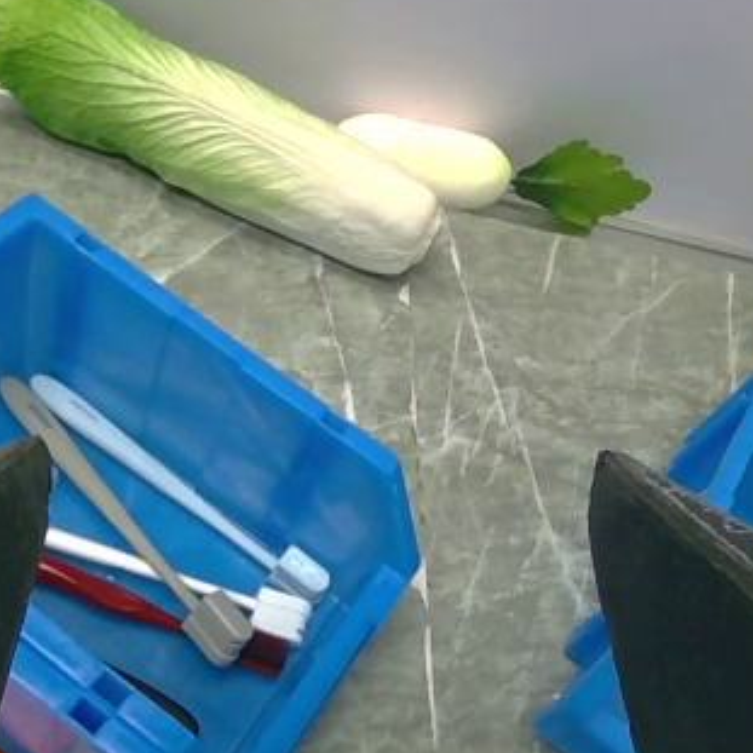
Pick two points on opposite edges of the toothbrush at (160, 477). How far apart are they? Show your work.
Real size: about 18.1 cm
Edges: (31, 388), (326, 592)
Size in the image = sqrt((326 - 31)^2 + (592 - 388)^2) = 359 px
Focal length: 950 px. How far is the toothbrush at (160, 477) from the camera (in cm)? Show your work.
Distance from the camera = focal length * real size / size in the image = 950 * 18.1 / 359 = 47.9 cm
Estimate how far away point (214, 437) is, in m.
0.447
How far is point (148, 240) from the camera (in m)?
0.578
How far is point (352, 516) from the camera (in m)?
0.427
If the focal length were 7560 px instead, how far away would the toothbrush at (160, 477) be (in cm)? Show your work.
Distance from the camera = focal length * real size / size in the image = 7560 * 18.1 / 359 = 381.2 cm
